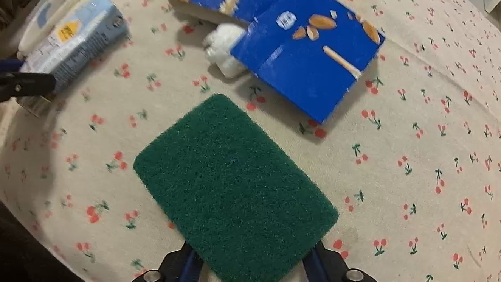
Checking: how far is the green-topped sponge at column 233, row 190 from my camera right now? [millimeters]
97 millimeters
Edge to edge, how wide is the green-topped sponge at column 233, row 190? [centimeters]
5.7 centimeters
